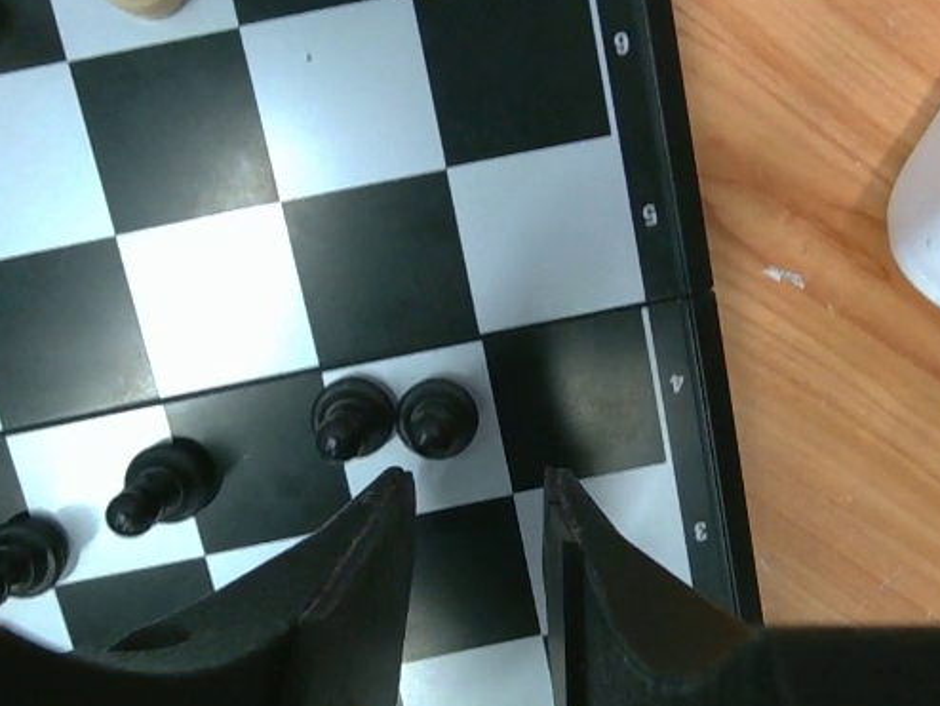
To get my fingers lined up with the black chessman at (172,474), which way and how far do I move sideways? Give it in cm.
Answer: left by 5.7 centimetres
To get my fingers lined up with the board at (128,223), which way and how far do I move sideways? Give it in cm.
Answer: left by 6.5 centimetres
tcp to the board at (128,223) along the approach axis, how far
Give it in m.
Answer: approx. 0.038 metres
